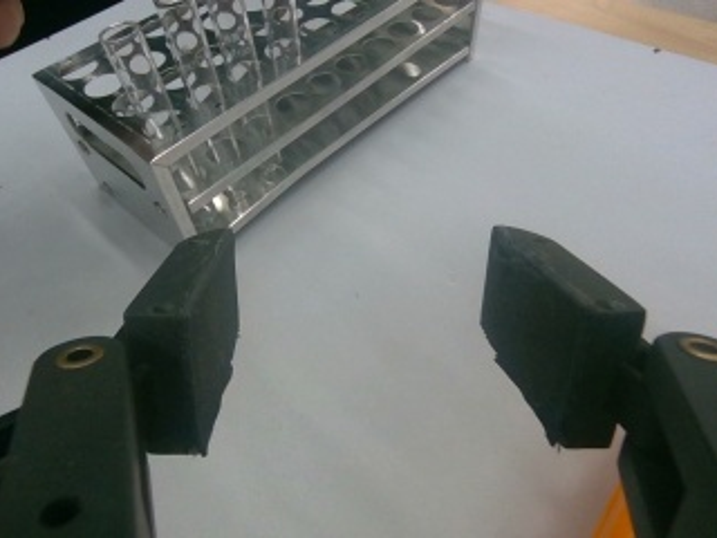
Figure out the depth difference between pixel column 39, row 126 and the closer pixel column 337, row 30 8.2 cm
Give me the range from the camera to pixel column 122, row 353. 6.9 cm
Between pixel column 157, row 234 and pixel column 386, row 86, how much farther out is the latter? 4.4 cm
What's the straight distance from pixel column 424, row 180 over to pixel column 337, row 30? 9.1 cm
